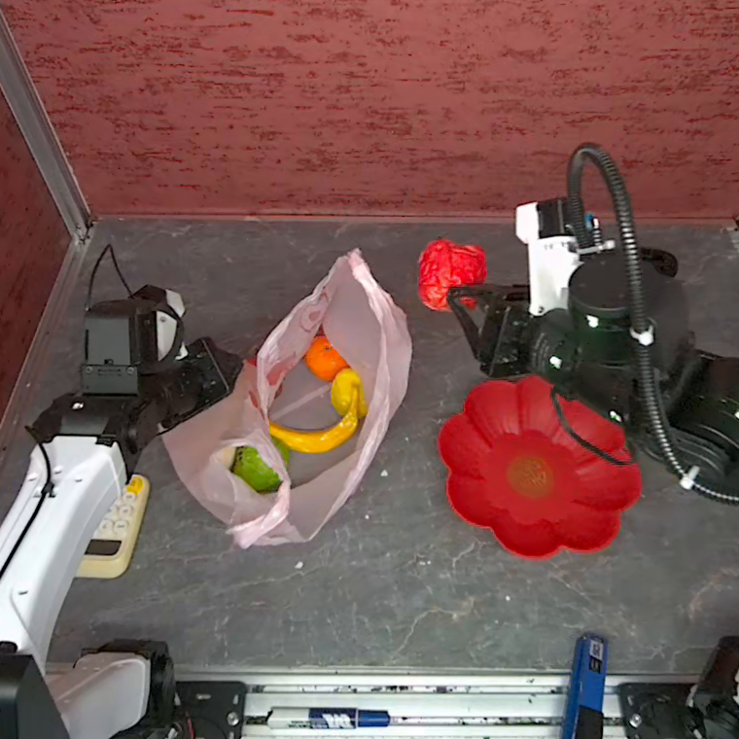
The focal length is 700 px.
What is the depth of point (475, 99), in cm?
107.3
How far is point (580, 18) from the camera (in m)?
0.969
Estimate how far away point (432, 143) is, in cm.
113.6
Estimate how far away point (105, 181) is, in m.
1.210
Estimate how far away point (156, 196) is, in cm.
124.1
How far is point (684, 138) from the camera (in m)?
1.137
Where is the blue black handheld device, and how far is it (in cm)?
(586, 693), 75.5 cm
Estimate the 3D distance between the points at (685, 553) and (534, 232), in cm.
56.8
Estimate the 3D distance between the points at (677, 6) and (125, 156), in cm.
86.9
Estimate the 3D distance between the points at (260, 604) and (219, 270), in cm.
54.5
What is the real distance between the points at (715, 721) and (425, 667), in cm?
29.9
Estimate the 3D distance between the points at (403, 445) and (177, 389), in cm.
36.8
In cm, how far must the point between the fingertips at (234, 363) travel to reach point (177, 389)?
14.2
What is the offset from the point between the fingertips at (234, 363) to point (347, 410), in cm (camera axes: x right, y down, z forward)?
13.0, 7.3, 9.1
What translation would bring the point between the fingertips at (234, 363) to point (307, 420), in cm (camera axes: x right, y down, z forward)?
7.3, 9.3, 13.1
